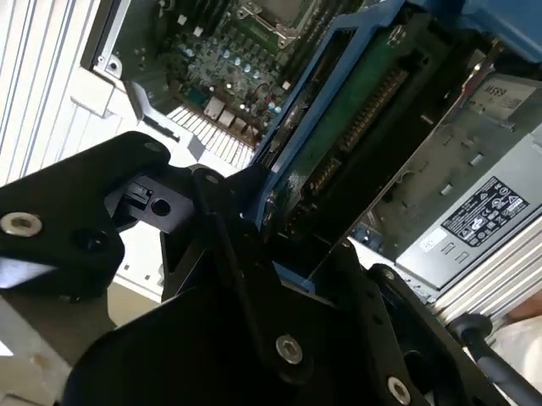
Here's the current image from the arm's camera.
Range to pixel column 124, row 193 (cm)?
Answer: Pixel column 124, row 193 sits about 10.2 cm away.
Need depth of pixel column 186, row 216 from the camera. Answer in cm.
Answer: About 10.8 cm.
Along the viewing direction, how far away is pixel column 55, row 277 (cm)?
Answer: Maybe 6.3 cm.
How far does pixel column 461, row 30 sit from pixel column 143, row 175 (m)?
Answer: It's about 0.100 m.
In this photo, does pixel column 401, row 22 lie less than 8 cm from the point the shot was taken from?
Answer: No
